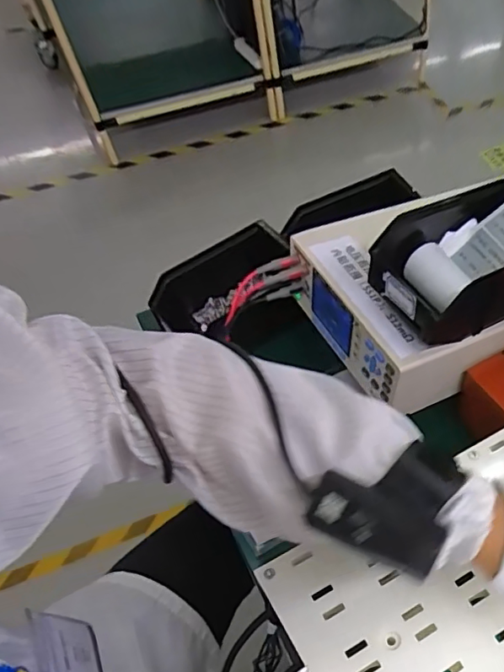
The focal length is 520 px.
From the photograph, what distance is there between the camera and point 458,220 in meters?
0.53

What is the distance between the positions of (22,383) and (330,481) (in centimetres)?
14.9

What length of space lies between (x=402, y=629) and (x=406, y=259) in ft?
1.15

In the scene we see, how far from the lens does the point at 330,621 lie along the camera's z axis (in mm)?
295

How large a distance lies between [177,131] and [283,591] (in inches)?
95.42

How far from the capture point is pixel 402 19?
2.56 m

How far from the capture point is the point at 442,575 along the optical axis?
0.984 feet

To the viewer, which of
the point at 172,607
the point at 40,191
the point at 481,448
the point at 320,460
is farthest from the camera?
the point at 40,191

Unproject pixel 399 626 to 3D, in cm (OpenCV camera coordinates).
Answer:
(9.0, 18.0, 28.4)

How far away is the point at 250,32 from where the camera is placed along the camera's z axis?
99.03 inches

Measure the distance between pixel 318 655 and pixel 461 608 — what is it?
9.7 centimetres

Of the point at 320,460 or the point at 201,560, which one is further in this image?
the point at 201,560

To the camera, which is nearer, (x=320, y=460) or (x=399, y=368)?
(x=320, y=460)

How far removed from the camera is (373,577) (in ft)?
1.01

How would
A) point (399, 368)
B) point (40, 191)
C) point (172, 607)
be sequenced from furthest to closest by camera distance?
point (40, 191)
point (172, 607)
point (399, 368)

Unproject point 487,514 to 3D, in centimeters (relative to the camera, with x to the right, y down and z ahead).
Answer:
(12.3, 9.2, 24.4)

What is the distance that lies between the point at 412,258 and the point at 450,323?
84 mm

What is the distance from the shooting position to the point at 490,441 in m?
0.37

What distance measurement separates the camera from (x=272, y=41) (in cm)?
244.1

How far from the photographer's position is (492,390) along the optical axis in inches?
20.62

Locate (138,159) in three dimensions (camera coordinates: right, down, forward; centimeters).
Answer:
(-38.1, -59.8, 241.0)

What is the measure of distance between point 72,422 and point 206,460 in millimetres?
66
